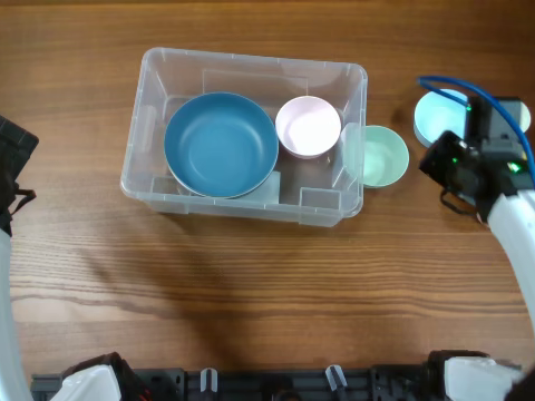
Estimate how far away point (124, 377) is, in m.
0.693
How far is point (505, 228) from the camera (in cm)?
52.9
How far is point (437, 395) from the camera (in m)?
0.704
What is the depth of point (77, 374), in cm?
66.5
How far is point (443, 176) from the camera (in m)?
0.728
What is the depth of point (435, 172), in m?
0.729
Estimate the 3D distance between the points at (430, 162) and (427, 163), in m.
0.005
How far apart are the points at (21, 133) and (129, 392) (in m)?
0.380
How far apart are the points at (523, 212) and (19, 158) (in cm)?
57.5
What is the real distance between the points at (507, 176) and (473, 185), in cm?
3.8
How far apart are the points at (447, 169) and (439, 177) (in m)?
0.029
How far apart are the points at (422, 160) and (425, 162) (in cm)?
0.4
